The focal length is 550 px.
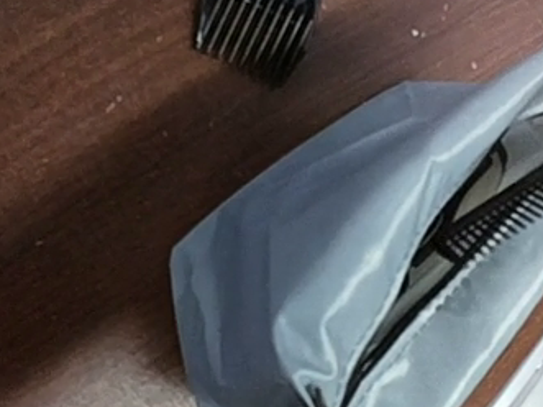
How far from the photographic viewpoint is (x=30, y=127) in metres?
0.176

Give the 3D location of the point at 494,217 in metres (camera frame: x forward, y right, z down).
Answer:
(0.148, 0.063, 0.004)

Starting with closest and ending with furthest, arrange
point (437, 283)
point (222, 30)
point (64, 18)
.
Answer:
1. point (437, 283)
2. point (64, 18)
3. point (222, 30)

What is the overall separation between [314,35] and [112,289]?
13.6 cm

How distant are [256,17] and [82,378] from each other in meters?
0.149

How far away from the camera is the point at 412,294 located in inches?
5.42

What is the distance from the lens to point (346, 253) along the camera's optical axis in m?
0.113

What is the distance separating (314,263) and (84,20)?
135 mm

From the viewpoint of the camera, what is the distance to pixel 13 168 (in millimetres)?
172

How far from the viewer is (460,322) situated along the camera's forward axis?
13.9cm

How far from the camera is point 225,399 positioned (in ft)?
0.373

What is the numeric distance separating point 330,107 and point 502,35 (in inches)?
5.66

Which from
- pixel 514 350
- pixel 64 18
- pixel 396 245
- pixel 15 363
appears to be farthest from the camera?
pixel 514 350

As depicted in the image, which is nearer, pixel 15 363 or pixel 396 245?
pixel 396 245

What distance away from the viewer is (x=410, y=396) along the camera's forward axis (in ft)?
0.413

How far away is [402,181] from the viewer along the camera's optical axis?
0.125 meters

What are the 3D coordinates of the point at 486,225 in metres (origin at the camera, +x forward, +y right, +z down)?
(0.147, 0.060, 0.006)

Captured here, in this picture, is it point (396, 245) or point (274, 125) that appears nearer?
point (396, 245)

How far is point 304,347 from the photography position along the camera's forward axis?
0.335 feet

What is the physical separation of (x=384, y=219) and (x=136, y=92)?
0.115 m

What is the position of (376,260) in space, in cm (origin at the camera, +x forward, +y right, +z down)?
(11.6, 2.2, 1.2)

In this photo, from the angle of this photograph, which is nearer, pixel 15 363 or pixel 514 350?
pixel 15 363

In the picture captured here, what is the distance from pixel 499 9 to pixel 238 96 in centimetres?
19.2
